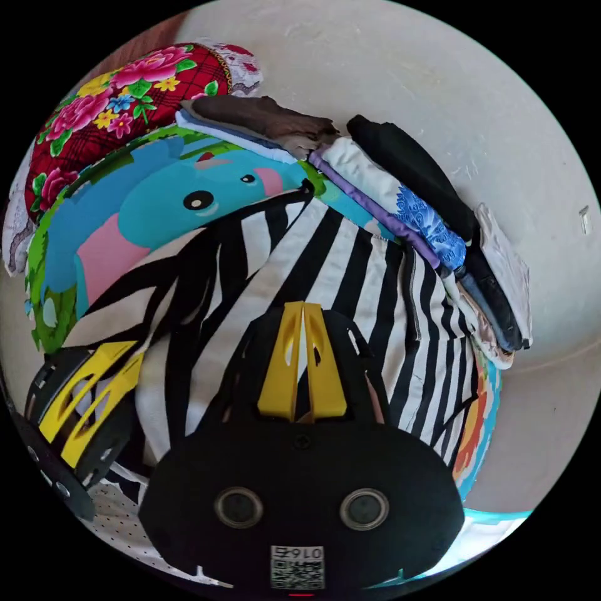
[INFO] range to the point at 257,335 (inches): 3
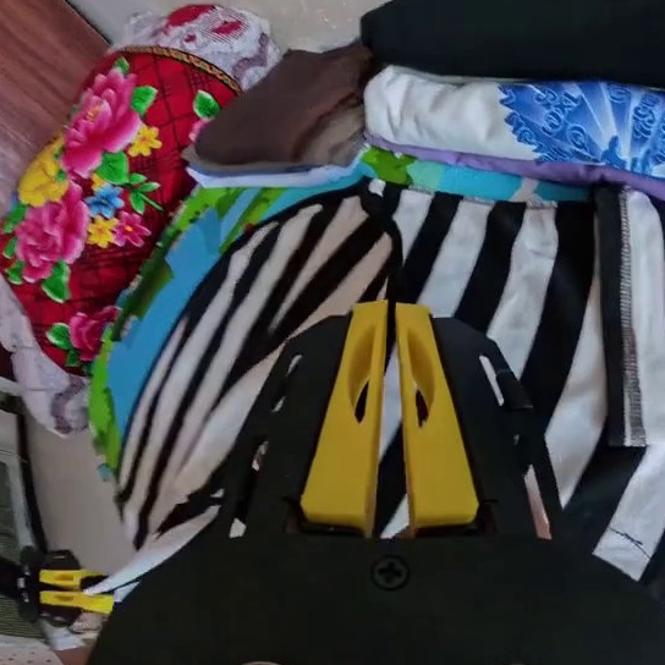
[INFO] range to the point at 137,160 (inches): 25
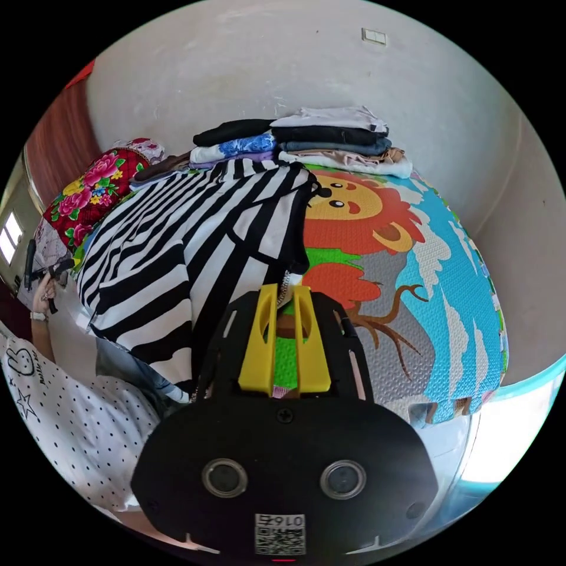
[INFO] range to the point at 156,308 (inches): 8
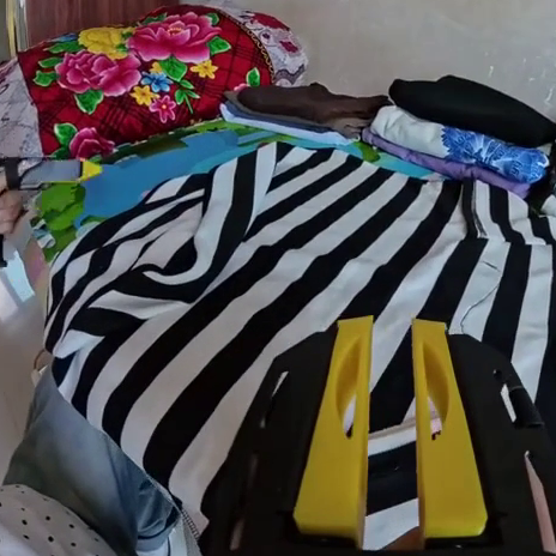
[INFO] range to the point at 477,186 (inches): 21
